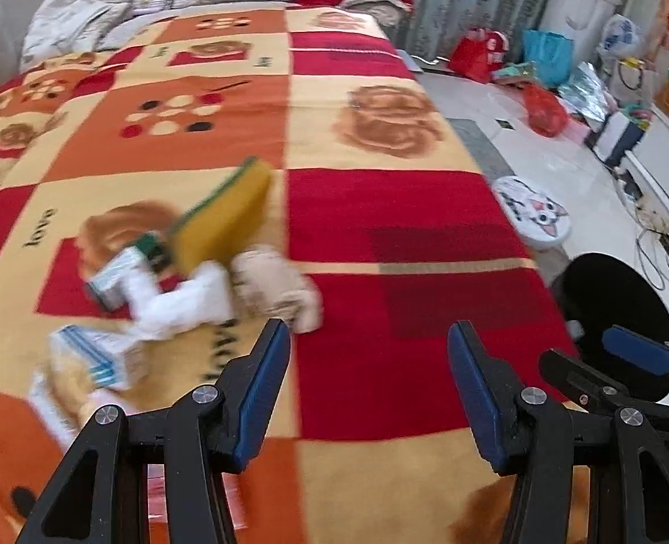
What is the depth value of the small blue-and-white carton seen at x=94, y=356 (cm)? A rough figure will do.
19 centimeters.
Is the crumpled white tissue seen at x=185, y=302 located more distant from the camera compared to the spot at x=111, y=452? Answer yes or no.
Yes.
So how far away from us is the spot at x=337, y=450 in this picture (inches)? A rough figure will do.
8 inches.
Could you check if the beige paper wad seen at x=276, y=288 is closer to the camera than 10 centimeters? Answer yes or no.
No.
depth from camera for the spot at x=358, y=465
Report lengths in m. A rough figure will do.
0.19 meters.
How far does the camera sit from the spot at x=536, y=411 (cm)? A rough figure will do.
7 centimeters.
